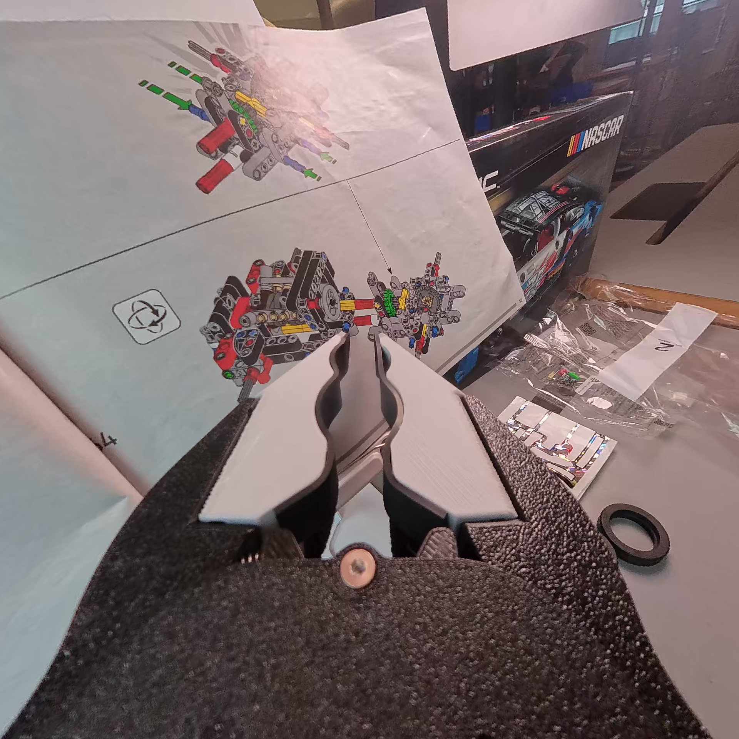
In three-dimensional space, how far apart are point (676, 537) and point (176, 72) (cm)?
41.6 centimetres
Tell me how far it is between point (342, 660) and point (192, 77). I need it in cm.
18.3 centimetres
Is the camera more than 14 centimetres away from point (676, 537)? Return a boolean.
true
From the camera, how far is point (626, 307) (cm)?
42.4 centimetres
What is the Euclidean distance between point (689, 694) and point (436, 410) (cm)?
26.6 centimetres
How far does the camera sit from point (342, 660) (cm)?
4.2 centimetres
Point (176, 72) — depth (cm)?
11.7 centimetres
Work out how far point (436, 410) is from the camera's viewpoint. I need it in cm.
9.1 centimetres
